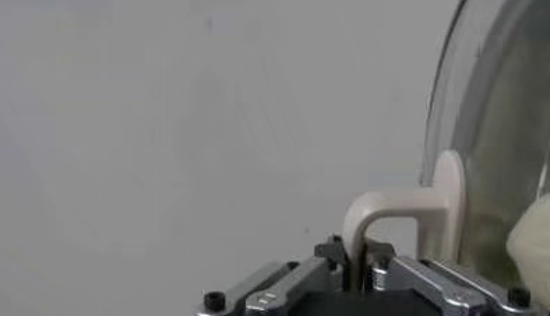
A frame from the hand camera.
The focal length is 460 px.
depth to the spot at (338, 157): 53.3 cm
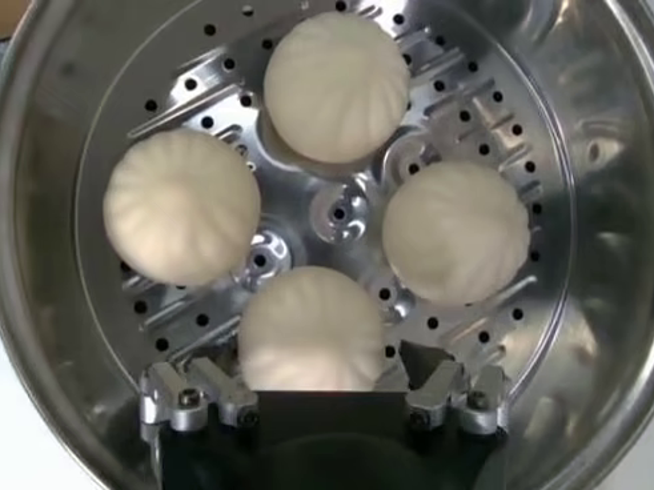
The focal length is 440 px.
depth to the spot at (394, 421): 15.4 cm
